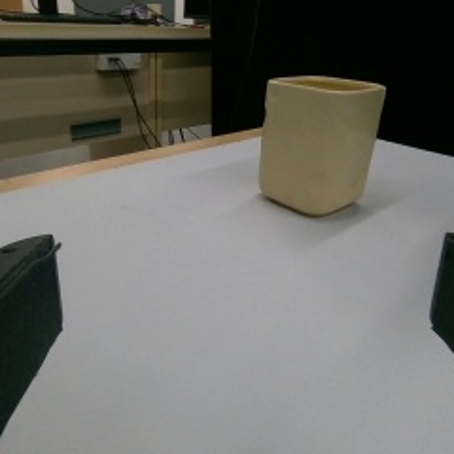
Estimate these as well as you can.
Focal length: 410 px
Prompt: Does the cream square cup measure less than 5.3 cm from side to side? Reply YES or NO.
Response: NO.

